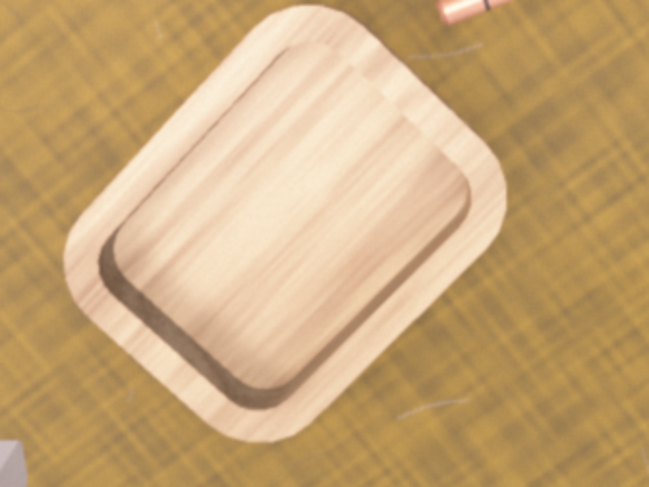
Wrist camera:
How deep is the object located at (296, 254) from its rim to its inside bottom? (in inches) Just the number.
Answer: 0.5
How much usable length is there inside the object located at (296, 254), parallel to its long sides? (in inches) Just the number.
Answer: 2.7
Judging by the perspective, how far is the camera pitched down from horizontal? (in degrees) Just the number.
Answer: 75
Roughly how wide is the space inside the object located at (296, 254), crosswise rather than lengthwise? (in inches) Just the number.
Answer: 2.0
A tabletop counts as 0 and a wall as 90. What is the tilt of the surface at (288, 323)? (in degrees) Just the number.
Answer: 0
